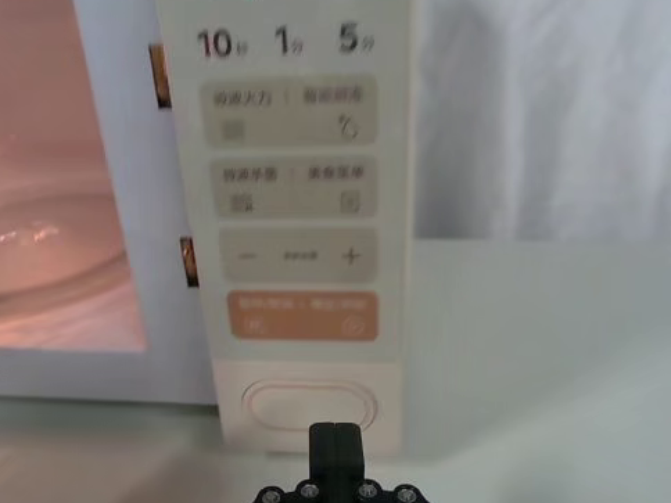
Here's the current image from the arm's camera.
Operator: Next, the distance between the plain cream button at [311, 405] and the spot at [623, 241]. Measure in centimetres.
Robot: My estimate is 44.3cm.
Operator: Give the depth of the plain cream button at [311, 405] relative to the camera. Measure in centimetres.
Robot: Maybe 23.6cm.
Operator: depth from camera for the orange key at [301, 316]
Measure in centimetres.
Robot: Around 21.5cm.
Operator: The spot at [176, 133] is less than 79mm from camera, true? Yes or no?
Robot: no
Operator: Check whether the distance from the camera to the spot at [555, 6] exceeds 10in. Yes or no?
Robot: yes
